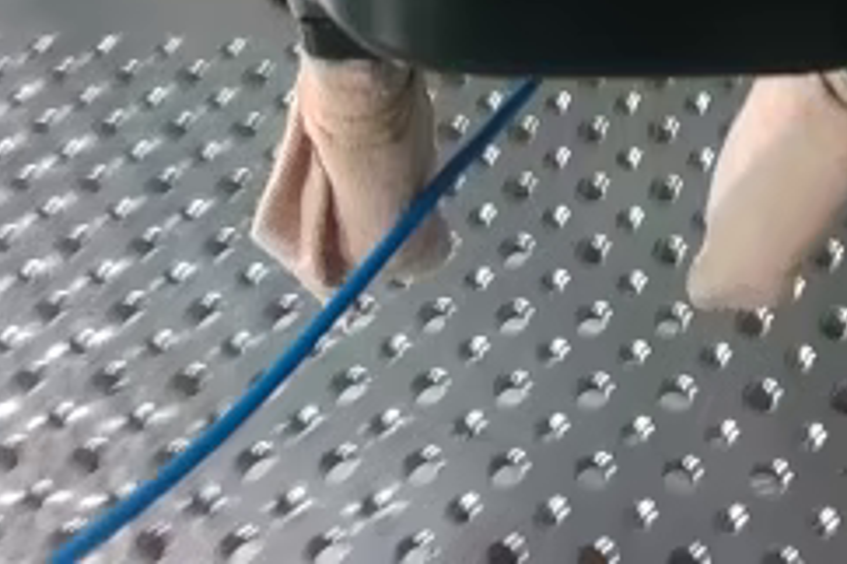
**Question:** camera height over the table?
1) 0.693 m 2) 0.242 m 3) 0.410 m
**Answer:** 2

